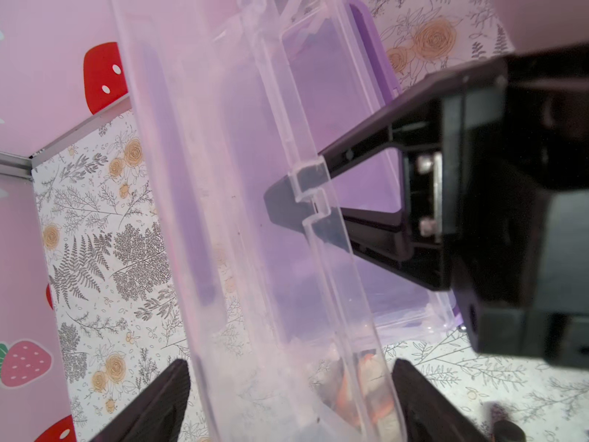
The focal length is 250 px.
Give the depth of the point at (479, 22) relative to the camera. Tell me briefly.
The z-distance from the camera to the point at (479, 22) is 25.5 cm.
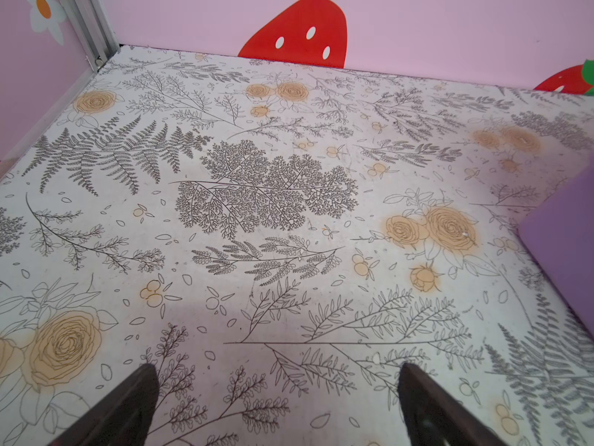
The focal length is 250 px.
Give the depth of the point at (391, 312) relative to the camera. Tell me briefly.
The z-distance from the camera to the point at (391, 312) is 16.7 cm.
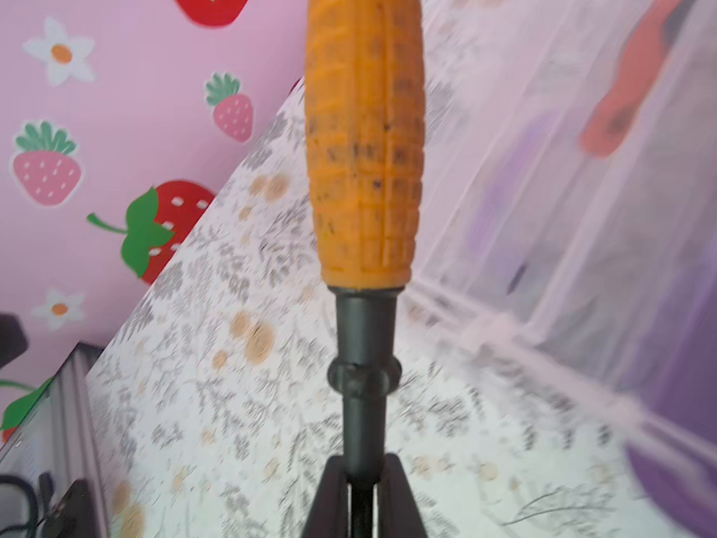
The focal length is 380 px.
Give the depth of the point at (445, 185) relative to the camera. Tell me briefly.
The z-distance from the camera to the point at (445, 185) is 31.8 cm.
